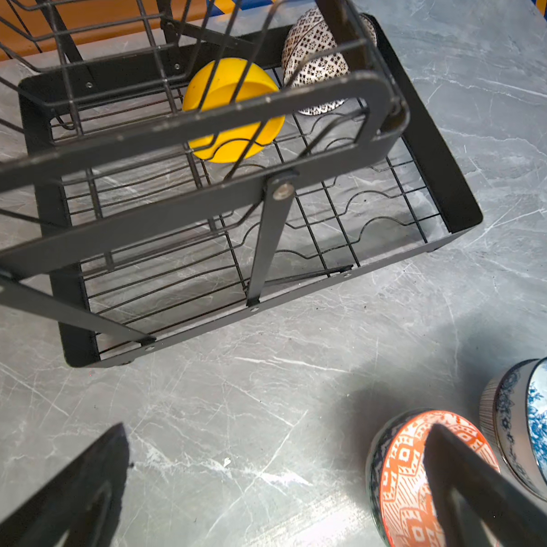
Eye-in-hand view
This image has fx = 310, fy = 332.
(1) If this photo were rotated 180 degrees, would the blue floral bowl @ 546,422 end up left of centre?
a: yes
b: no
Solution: a: yes
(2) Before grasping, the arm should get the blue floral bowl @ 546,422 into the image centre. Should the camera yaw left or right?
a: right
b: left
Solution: a: right
